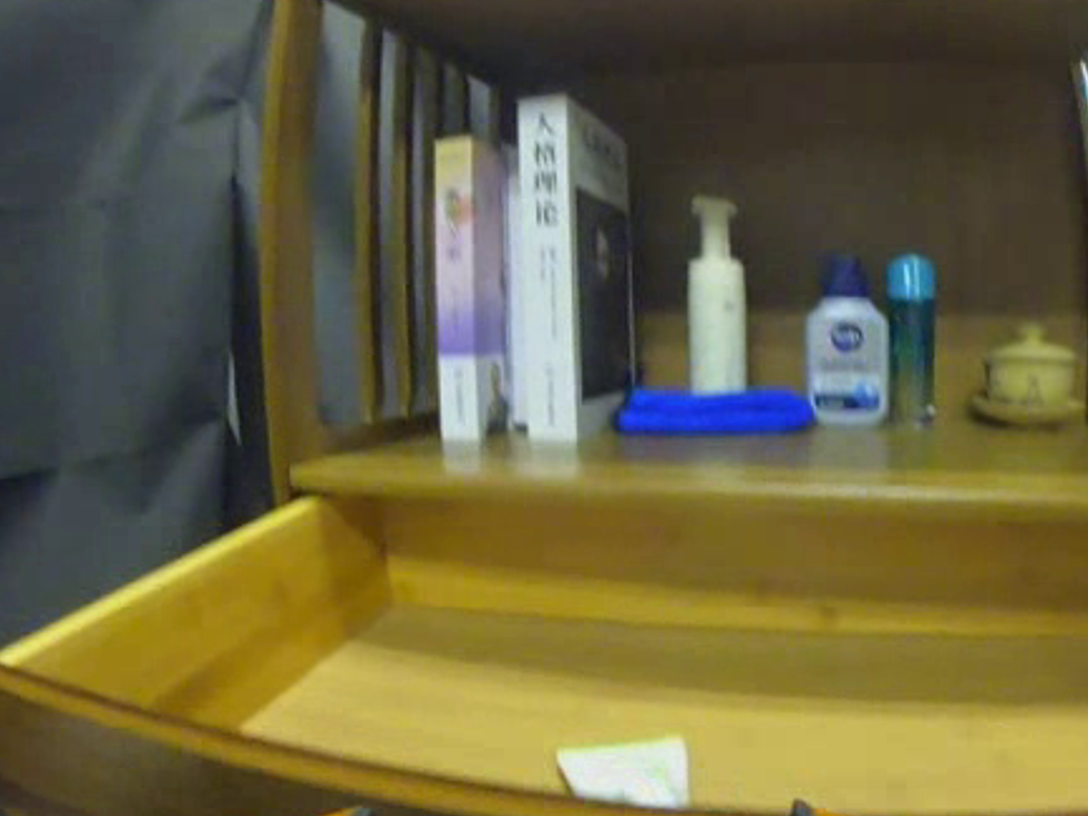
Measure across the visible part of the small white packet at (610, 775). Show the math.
Actual span ≈ 5.0 cm
Edge pixels: (565, 778), (689, 772)
Apparent span = √((689 − 565)² + (778 − 772)²) = 124 px
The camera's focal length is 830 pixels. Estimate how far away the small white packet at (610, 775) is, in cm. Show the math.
Distance = focal length × actual span ÷ apparent span = 830 × 5.0 ÷ 124 = 33.5 cm
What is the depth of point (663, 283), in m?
0.710
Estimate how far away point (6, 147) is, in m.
0.705
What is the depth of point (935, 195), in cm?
63.0
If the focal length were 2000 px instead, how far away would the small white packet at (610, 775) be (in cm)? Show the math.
Distance = focal length × actual span ÷ apparent span = 2000 × 5.0 ÷ 124 = 80.6 cm
